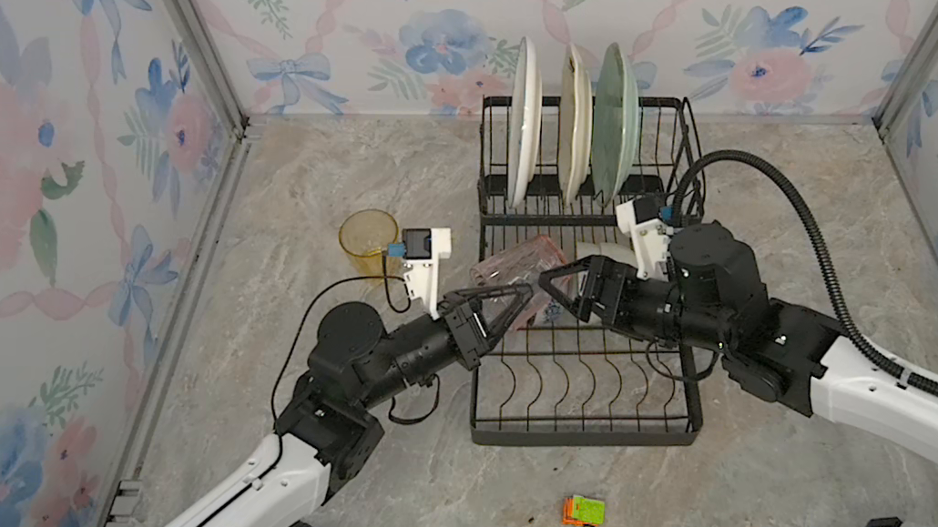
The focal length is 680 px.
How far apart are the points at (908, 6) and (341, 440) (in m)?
1.05
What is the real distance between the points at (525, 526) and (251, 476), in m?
0.39
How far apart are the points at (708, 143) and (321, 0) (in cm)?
69.6
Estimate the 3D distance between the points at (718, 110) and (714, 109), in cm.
1.5
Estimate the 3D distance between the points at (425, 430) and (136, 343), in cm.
43.7
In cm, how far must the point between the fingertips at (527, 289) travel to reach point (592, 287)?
8.9
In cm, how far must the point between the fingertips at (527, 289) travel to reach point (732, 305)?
22.4
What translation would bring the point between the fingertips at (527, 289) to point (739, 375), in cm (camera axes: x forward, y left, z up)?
-13.9, -18.1, -5.3
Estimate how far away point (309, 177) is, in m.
1.14
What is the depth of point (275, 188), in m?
1.13
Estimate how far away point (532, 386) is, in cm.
91.6
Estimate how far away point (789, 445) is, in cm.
87.2
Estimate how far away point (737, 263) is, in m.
0.57
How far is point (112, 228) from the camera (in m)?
0.90
